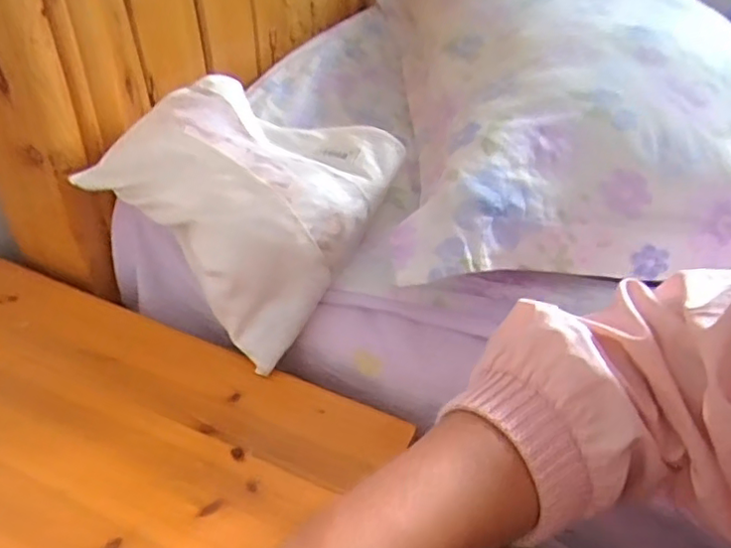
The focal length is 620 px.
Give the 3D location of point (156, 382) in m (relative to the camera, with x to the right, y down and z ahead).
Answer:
(-0.144, 0.075, 0.429)

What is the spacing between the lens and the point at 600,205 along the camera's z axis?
1.303 ft

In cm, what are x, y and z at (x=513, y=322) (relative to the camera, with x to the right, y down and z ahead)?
(7.6, 2.5, 31.9)

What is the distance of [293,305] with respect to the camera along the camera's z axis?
0.431 meters

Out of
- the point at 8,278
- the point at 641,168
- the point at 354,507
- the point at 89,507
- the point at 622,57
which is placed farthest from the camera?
the point at 8,278

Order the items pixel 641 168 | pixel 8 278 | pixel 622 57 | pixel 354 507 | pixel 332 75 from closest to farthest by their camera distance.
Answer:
pixel 354 507 → pixel 641 168 → pixel 622 57 → pixel 8 278 → pixel 332 75

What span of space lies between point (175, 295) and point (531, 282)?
0.285 m

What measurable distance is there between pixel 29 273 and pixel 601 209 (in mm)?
448

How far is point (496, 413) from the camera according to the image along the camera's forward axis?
275mm

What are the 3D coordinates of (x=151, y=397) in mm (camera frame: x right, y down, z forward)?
(-144, 83, 419)

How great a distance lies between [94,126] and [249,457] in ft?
0.917

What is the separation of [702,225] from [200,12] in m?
0.470

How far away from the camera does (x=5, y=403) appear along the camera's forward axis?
1.361 ft

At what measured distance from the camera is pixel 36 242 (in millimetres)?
510

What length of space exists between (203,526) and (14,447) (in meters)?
0.136

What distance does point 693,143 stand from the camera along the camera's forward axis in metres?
0.410

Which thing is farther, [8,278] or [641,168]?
[8,278]

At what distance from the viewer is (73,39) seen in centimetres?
43.9

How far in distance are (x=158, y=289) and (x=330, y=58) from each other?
346 mm

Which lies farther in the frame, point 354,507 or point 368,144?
point 368,144

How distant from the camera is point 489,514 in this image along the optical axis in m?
0.254

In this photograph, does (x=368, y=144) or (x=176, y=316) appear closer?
(x=368, y=144)

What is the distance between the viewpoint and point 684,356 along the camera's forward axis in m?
0.282
